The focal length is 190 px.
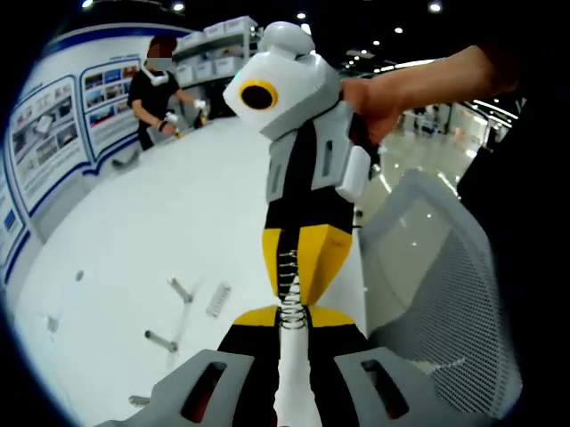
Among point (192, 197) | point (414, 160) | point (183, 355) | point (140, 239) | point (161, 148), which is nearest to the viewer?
point (183, 355)

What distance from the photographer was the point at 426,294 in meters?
0.179

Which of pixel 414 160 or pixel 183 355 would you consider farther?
pixel 414 160

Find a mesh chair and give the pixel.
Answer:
[444,294]

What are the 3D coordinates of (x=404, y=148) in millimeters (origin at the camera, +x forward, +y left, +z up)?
(3072, -2317, 1394)

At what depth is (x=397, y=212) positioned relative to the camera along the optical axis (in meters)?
0.273

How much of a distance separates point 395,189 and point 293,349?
0.283 m

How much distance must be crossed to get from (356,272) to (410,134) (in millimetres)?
5478

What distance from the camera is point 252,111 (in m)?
0.122

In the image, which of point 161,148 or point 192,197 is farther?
point 161,148

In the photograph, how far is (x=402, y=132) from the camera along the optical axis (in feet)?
13.731

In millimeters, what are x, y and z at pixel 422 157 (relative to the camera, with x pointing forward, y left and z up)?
(2795, -2543, 1158)

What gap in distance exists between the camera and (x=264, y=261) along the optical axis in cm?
29.4

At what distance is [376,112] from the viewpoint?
14.4cm

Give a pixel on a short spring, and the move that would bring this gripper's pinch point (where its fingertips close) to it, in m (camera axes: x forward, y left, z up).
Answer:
[288, 284], offset (0.001, 0.004, 0.016)

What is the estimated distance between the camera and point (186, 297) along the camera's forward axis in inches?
8.76

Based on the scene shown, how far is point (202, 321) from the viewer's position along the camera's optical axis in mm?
209

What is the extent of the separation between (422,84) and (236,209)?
1.285ft

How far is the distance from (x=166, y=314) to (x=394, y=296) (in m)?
0.332
